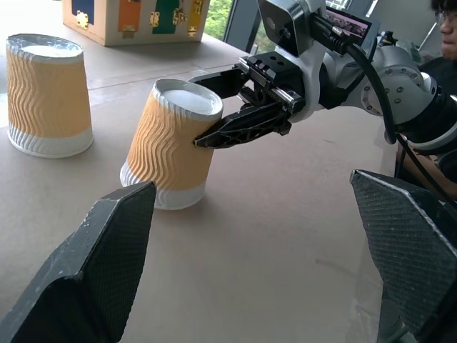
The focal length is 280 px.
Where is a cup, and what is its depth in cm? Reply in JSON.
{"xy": [181, 108], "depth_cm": 18.6}
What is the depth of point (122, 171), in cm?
23.8
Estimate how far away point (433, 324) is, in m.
0.063
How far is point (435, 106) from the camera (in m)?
0.267
